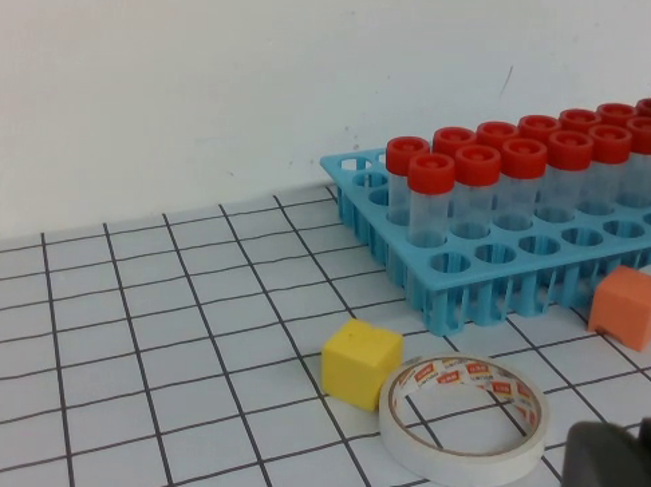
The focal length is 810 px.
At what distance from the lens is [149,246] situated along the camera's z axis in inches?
24.73

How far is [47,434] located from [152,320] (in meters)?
0.115

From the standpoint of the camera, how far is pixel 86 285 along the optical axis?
1.907ft

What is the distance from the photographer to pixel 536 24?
28.03 inches

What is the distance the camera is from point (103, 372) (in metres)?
0.497

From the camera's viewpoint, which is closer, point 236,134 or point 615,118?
point 615,118

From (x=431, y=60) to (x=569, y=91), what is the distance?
0.497 ft

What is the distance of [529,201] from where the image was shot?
21.57 inches

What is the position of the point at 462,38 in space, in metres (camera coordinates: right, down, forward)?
(0.115, -0.172, 0.694)

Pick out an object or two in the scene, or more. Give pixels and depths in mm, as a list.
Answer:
- tape roll [465,418]: 465 mm

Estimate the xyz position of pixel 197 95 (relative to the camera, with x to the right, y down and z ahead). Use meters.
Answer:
(-0.099, -0.115, 0.637)

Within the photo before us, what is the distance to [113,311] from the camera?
1.817ft

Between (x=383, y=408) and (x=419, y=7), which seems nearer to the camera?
(x=383, y=408)

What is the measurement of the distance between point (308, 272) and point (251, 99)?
0.505ft

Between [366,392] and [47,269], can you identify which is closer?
[366,392]

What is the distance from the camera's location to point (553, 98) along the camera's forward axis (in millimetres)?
758

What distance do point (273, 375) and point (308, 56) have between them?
27.8cm

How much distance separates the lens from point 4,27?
0.564m
